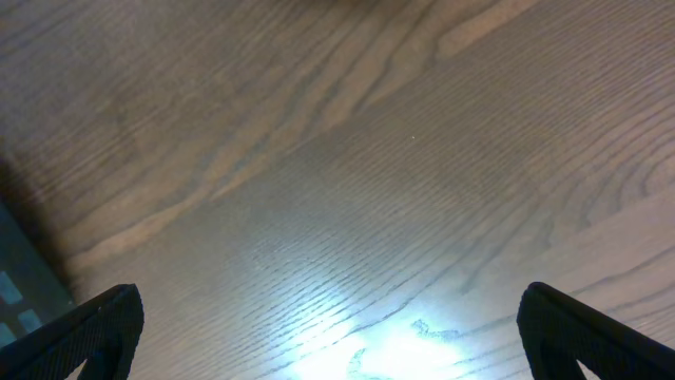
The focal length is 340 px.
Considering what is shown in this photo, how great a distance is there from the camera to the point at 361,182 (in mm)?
287

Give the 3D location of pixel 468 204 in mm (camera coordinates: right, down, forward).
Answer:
(112, 13, 284)

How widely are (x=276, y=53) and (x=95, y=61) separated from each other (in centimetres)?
15.6

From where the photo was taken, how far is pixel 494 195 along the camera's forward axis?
0.28 metres

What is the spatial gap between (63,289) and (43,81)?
18.4cm

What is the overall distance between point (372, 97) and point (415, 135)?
0.152 ft

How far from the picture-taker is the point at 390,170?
11.19 inches

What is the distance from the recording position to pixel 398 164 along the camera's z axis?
28.3 cm

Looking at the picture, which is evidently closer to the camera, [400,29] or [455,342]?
[400,29]

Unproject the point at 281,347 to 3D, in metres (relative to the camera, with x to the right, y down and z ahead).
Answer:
(-0.048, 0.144, 0.308)

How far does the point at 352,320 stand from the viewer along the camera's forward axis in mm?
302

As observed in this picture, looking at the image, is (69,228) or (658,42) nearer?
(658,42)

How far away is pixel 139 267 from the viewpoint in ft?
1.00

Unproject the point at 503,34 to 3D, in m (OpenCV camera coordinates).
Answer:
(0.133, -0.121, 0.267)

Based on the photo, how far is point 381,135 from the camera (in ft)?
0.92

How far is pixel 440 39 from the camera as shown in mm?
270

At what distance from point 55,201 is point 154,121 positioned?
11.9cm

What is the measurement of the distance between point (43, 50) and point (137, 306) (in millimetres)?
316

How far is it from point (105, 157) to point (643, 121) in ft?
1.47

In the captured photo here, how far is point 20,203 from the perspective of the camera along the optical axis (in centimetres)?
30.5
